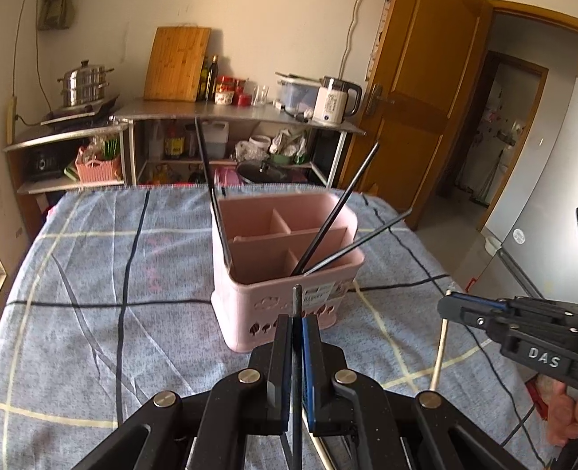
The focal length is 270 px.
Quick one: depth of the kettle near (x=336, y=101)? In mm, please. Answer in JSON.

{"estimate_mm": 1157}

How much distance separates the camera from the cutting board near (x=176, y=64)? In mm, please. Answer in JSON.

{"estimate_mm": 1164}

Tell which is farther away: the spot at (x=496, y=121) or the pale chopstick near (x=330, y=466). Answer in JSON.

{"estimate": "spot at (x=496, y=121)"}

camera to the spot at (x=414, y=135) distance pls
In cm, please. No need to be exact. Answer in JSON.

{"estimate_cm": 149}

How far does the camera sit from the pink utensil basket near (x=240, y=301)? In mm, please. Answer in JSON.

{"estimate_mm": 236}

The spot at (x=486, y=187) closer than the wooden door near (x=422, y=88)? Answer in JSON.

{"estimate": false}

